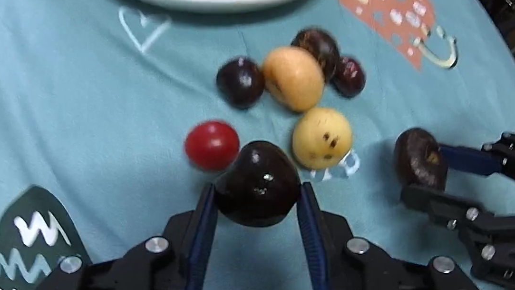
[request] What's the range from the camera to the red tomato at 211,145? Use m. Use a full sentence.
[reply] The range from the camera to the red tomato at 211,145 is 0.159 m.
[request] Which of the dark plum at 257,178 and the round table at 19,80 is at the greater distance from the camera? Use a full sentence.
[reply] Seen from the camera, of the dark plum at 257,178 and the round table at 19,80 the further one is the round table.
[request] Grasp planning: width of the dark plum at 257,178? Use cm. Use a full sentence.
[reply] The real width of the dark plum at 257,178 is roughly 3.0 cm.
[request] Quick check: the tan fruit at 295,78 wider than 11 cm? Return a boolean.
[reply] false
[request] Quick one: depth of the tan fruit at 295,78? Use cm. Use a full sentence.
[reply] In camera coordinates, the tan fruit at 295,78 has a depth of 17.5 cm.
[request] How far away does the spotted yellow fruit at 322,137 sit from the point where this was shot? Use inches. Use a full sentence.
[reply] The spotted yellow fruit at 322,137 lies at roughly 6.6 in from the camera.
